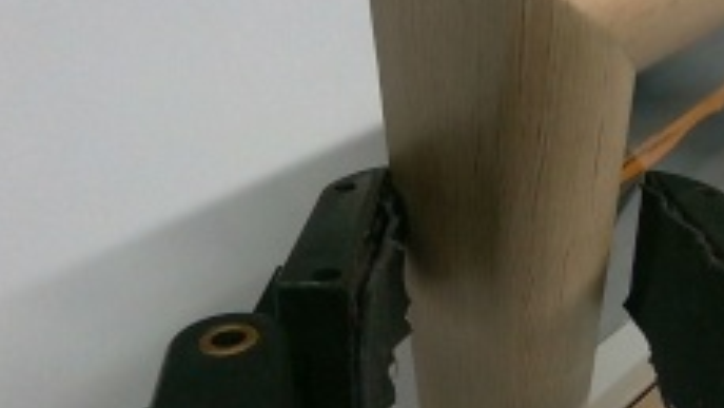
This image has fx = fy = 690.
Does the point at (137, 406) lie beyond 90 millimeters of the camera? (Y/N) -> Y
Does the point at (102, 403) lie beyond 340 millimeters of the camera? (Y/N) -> N
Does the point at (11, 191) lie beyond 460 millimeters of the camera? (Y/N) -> N
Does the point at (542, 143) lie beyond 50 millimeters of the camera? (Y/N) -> Y
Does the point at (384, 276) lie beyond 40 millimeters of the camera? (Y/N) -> Y
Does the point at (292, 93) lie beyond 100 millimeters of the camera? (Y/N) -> Y
